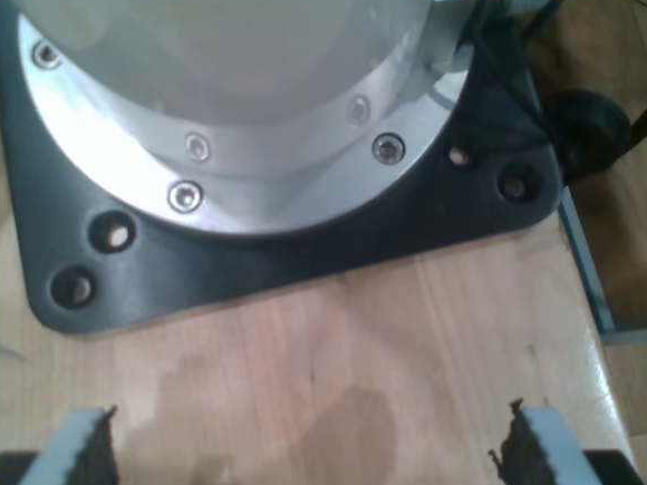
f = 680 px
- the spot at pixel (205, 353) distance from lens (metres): 0.19
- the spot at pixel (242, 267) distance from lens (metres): 0.19
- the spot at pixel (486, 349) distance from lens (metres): 0.19
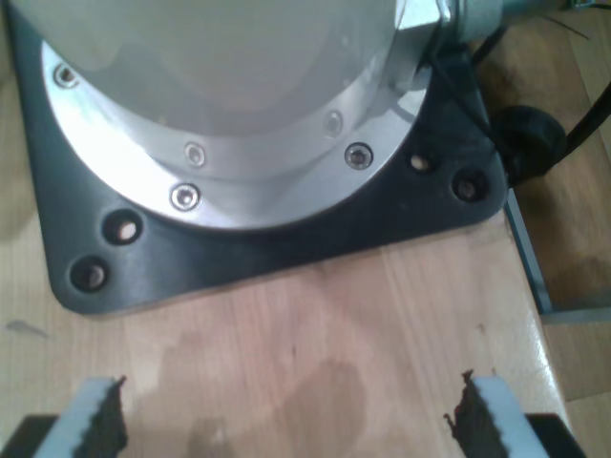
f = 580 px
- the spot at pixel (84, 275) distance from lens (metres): 0.19
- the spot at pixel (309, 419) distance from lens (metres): 0.18
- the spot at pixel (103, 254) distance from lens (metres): 0.18
